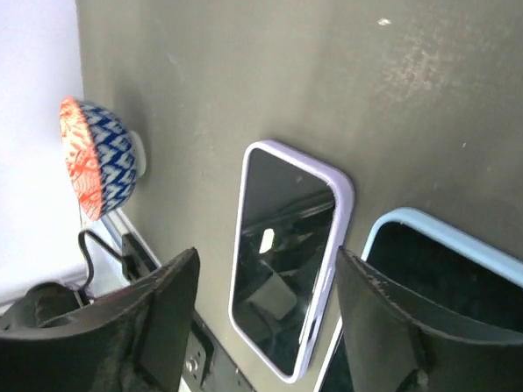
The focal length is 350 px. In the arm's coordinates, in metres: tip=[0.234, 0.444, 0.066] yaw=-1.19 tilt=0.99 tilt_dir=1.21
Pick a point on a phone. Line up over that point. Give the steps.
Phone: pixel (297, 200)
Spot straight below the gripper: (327, 235)
Gap right in the picture: about -0.021 m
Gap up in the picture: about 0.014 m
Picture right, in the arm's axes = (cos(yaw), sin(yaw)) = (cos(-1.19), sin(-1.19)) = (0.372, -0.928)
Picture up, in the arm's axes = (-sin(yaw), cos(yaw)) = (0.928, 0.372)
Move = gap right * picture right + gap up * picture up = -0.021 * (0.372, -0.928) + 0.014 * (0.928, 0.372) = (0.005, 0.025) m
New position = tip + move = (0.234, 0.444) + (0.005, 0.025) = (0.239, 0.469) m
Distance to move = sqrt(0.005^2 + 0.025^2) = 0.025 m
Lined up already (within 0.02 m)? 0.025 >= 0.02, so no
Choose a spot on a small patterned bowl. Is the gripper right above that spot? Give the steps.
Small patterned bowl: pixel (105, 156)
Spot straight below the gripper: (327, 235)
Gap right in the picture: about -0.210 m
Gap up in the picture: about 0.023 m
Picture right, in the arm's axes = (cos(yaw), sin(yaw)) = (cos(-1.19), sin(-1.19)) = (0.372, -0.928)
Picture up, in the arm's axes = (-sin(yaw), cos(yaw)) = (0.928, 0.372)
Move = gap right * picture right + gap up * picture up = -0.210 * (0.372, -0.928) + 0.023 * (0.928, 0.372) = (-0.057, 0.203) m
New position = tip + move = (0.234, 0.444) + (-0.057, 0.203) = (0.177, 0.647) m
Distance to move = sqrt((-0.057)^2 + 0.203^2) = 0.211 m
Lined up (within 0.02 m)? 0.211 >= 0.02, so no
